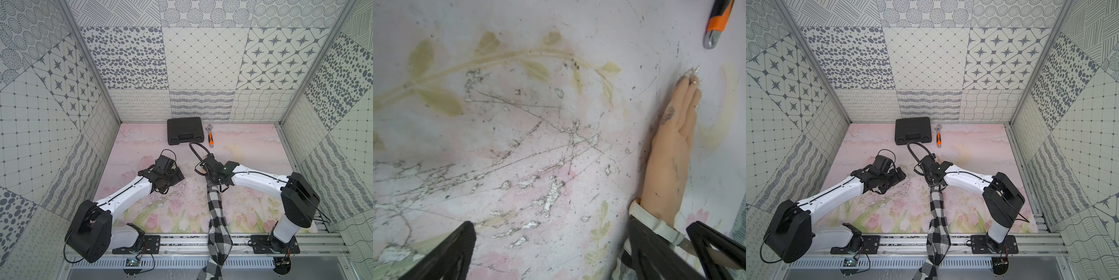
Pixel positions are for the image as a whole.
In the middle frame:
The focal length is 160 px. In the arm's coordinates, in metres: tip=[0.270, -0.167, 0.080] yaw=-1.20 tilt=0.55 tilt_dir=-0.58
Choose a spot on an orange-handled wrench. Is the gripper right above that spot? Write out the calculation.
Orange-handled wrench: at (719, 22)
Spot straight below the gripper: (521, 186)
Gap right in the picture ≈ 0.295 m
Gap up in the picture ≈ 0.185 m
Picture right, in the arm's axes = (cos(yaw), sin(yaw)) = (cos(-1.20), sin(-1.20)) = (0.362, -0.932)
Picture up, in the arm's axes = (-sin(yaw), cos(yaw)) = (0.932, 0.362)
Move = gap right * picture right + gap up * picture up = 0.295 * (0.362, -0.932) + 0.185 * (0.932, 0.362) = (0.279, -0.208) m
Target = tip + move = (0.270, -0.167) + (0.279, -0.208) = (0.549, -0.375) m
Length of the move = sqrt(0.279^2 + (-0.208)^2) = 0.348 m
Lined up (within 0.02 m)? 0.348 >= 0.02, so no
